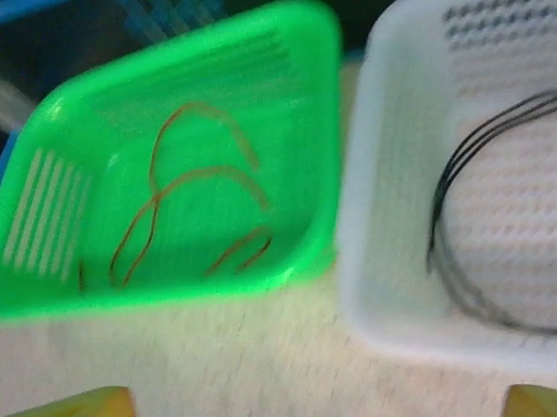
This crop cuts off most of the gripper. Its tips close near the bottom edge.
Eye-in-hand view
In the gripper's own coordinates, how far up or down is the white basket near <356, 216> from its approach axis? Down: 5.0cm
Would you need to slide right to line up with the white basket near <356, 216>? Yes
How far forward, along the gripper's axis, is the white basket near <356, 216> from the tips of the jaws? Around 20.4cm
